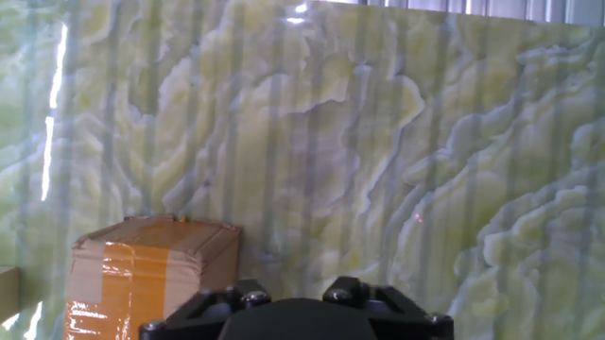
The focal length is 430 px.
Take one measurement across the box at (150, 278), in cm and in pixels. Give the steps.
Actual size ≈ 14.2 cm
Endpoints: (70, 278), (235, 278)
Size in the image = 235 − 70 = 165 px
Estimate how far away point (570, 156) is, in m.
0.417
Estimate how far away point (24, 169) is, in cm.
41.1
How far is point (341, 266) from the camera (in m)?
0.418
